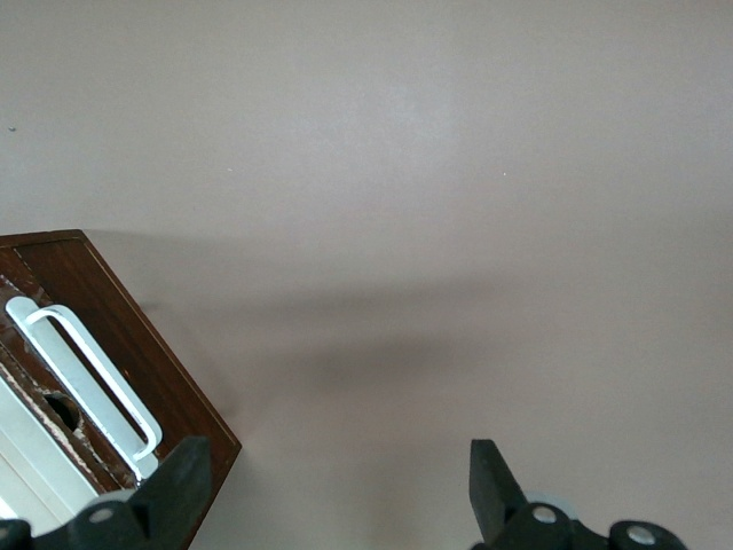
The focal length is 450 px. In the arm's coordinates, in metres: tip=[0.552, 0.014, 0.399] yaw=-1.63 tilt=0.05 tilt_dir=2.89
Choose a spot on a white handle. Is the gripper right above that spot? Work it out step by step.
White handle: pixel (29, 317)
Spot straight below the gripper: (361, 253)
Gap right in the picture ≈ -0.298 m
Gap up in the picture ≈ -0.028 m
Picture right, in the arm's axes = (cos(yaw), sin(yaw)) = (cos(-1.63), sin(-1.63)) = (-0.059, -0.998)
Picture up, in the arm's axes = (-sin(yaw), cos(yaw)) = (0.998, -0.059)
Move = gap right · picture right + gap up · picture up = -0.298 · (-0.059, -0.998) + (-0.028) · (0.998, -0.059) = (-0.010, 0.299) m
New position = tip + move = (0.552, 0.014) + (-0.010, 0.299) = (0.542, 0.313) m
Length of the move = √((-0.010)² + 0.299²) = 0.299 m
Lined up (within 0.02 m)? 0.299 ≥ 0.02, so no
